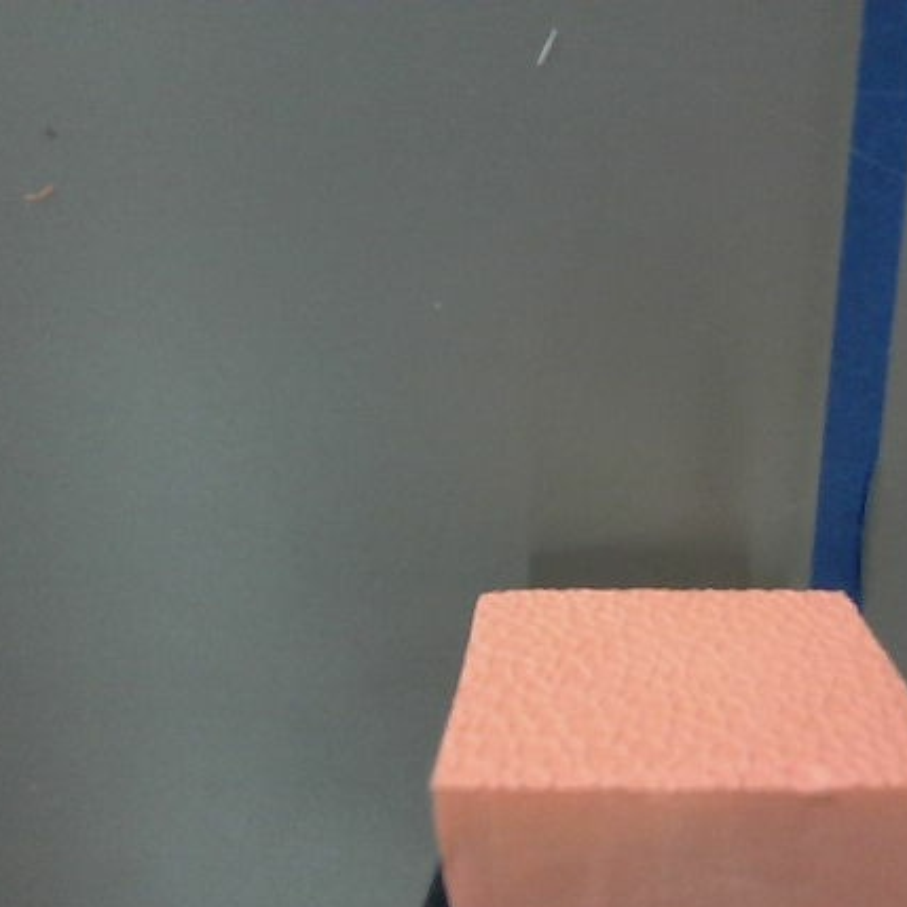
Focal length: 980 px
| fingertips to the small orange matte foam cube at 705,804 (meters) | 0.06 |
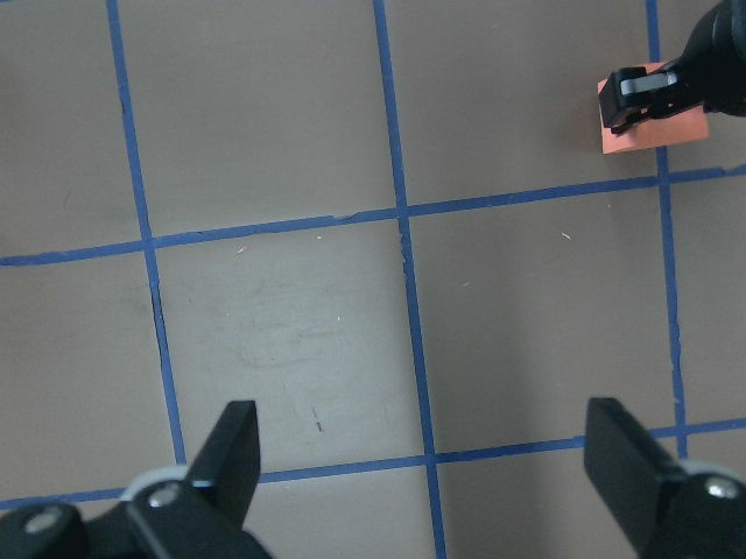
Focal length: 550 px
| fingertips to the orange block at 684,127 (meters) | 0.39 |
